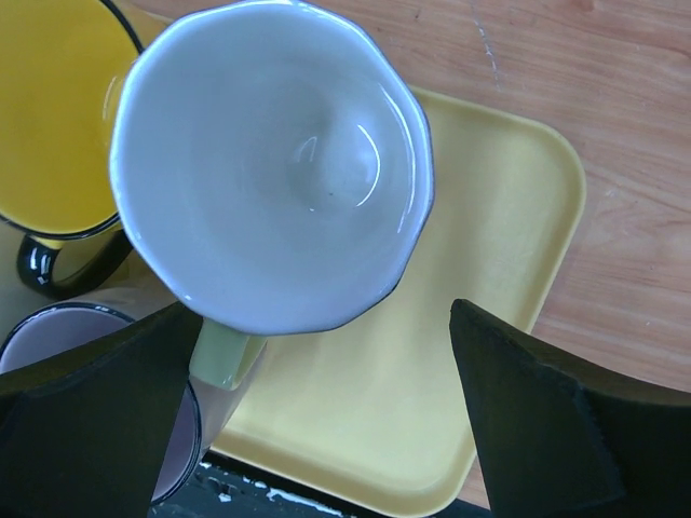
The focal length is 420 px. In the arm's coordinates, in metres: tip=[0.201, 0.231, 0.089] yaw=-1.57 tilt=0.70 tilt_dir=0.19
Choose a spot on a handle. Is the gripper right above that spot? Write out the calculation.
Handle: pixel (224, 355)
Going straight down, the gripper lands at: (352, 268)
Gap right in the image ≈ -0.027 m
Gap up in the image ≈ -0.009 m
Image right, in the arm's axes = (cos(yaw), sin(yaw)) = (cos(-1.57), sin(-1.57)) = (0.001, -1.000)
Image up, in the arm's axes = (-sin(yaw), cos(yaw)) = (1.000, 0.001)
Move = gap right · image right + gap up · image up = -0.027 · (0.001, -1.000) + (-0.009) · (1.000, 0.001) = (-0.009, 0.027) m
Goal = tip + move = (0.201, 0.231) + (-0.009, 0.027) = (0.192, 0.258) m
Distance to move = √((-0.009)² + 0.027²) = 0.028 m
Lined up (within 0.02 m)? 0.028 ≥ 0.02, so no
